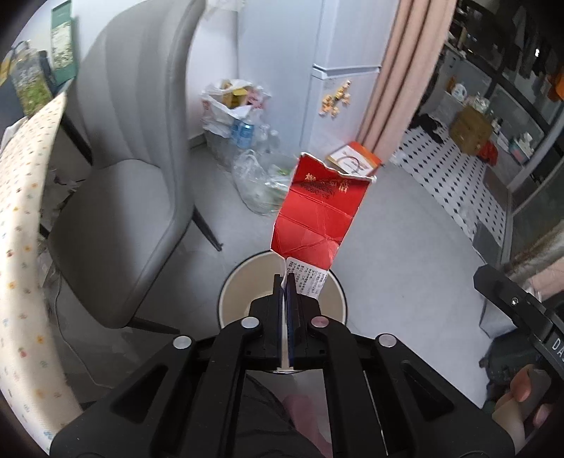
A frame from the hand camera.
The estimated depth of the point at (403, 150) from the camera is 134.3 cm.
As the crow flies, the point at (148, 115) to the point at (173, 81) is 20.6 cm.
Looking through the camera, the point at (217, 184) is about 103.7 cm away.
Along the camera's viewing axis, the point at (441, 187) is 120.5 cm out.
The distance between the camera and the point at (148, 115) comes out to 37.5 cm.
